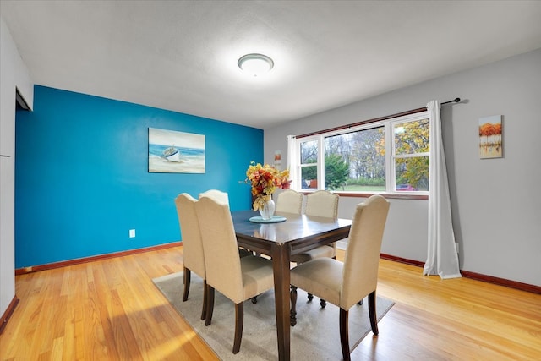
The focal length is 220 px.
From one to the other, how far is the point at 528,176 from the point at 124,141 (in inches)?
191

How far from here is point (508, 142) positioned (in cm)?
225

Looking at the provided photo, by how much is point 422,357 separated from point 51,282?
11.4ft

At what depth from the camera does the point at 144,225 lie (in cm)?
355

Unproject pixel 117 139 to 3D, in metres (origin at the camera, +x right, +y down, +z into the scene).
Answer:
(-2.27, -0.61, 3.31)

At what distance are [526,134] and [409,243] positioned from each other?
1.61 metres

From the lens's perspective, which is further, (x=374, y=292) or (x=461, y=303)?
(x=461, y=303)

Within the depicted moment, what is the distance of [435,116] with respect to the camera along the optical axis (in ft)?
8.61

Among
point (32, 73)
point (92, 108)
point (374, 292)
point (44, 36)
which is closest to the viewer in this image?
point (374, 292)

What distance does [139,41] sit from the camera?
1.92m

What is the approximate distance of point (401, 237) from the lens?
9.82 ft

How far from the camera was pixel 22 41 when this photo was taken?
1922 millimetres

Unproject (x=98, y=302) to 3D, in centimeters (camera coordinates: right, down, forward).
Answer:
(-156, 110, 204)

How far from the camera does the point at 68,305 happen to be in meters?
1.98

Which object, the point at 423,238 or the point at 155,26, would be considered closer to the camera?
the point at 155,26

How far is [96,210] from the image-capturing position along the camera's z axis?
3145 millimetres

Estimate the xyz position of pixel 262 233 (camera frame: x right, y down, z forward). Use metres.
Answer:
(-0.06, 0.37, 1.54)

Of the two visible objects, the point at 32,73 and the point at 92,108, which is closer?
the point at 32,73

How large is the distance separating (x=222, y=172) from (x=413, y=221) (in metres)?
3.29

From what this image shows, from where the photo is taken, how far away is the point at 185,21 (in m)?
1.69

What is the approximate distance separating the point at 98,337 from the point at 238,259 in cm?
120

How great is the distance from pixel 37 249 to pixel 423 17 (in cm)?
463

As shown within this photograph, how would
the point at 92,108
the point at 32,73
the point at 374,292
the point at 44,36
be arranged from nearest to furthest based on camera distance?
1. the point at 374,292
2. the point at 44,36
3. the point at 32,73
4. the point at 92,108
